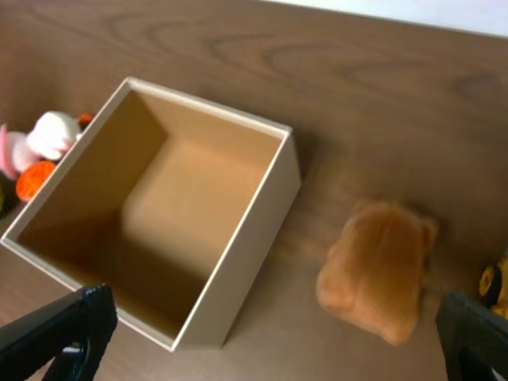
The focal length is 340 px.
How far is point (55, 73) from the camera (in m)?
0.515
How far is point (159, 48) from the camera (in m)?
0.502
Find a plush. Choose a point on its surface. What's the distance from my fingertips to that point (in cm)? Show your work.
Where the fingertips would meet: pixel (272, 315), depth ≈ 9.5 cm
Plush: pixel (372, 275), depth ≈ 24.9 cm
Ahead = object depth − fingertip depth = 24.9 − 9.5 = 15.4 cm
Right of the fingertips ≈ 7.2 cm
Down from the fingertips ≈ 2.8 cm
Straight-line distance = √(ahead² + right² + down²) = √(15.4² + 7.2² + 2.8²) = 17.2 cm
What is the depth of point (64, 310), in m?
0.078
